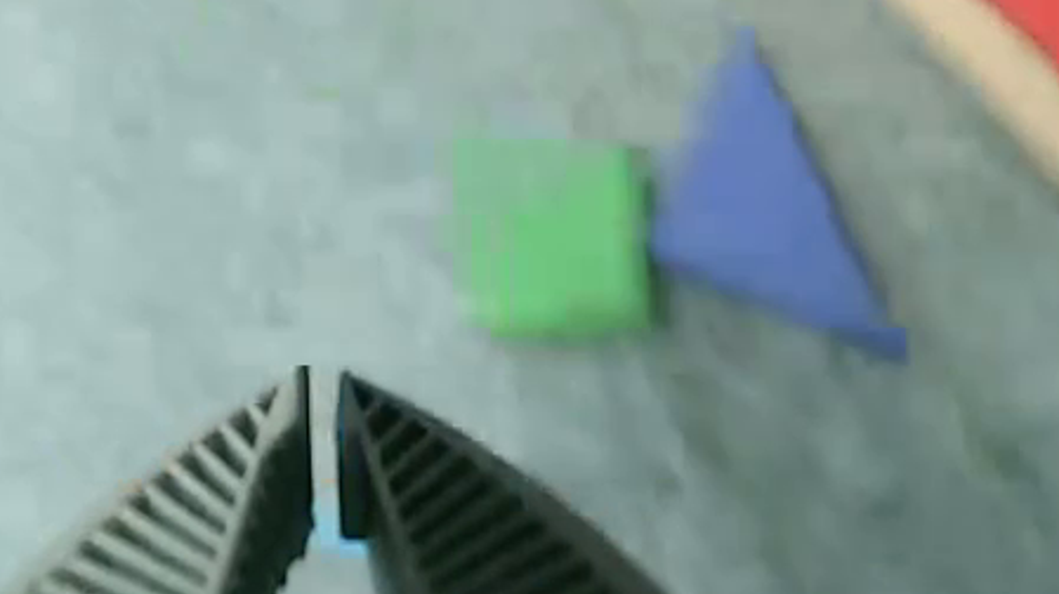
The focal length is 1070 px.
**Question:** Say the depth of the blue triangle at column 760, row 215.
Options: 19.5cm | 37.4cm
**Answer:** 19.5cm

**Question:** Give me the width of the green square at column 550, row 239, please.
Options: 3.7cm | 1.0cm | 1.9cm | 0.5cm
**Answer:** 3.7cm

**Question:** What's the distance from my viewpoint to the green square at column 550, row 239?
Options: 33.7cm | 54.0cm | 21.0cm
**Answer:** 21.0cm

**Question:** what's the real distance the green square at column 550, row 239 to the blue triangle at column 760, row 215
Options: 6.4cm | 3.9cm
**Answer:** 3.9cm

